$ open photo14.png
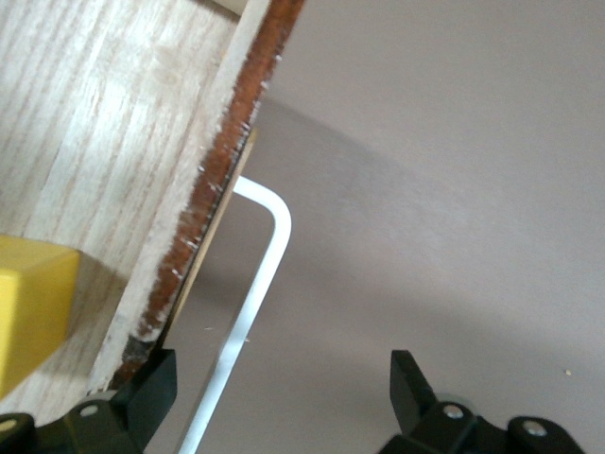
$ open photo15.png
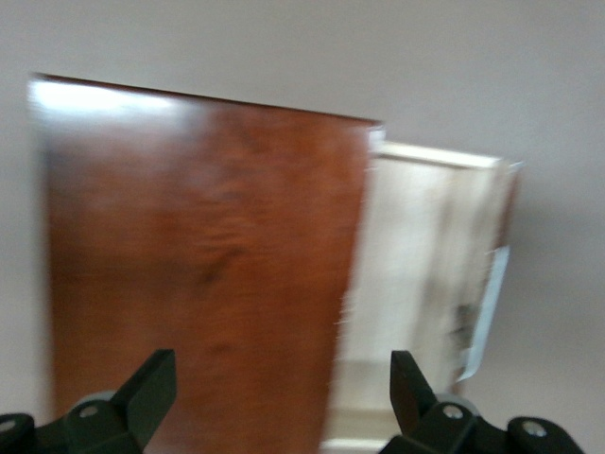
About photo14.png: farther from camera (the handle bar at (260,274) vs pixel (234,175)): The handle bar at (260,274).
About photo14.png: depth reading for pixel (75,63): 0.17 meters.
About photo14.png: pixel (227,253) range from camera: 0.30 meters.
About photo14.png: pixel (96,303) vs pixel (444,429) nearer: Pixel (444,429).
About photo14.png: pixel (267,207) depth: 0.30 meters.
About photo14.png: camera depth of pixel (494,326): 0.34 meters.
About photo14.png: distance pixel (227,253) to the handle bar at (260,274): 0.03 meters.
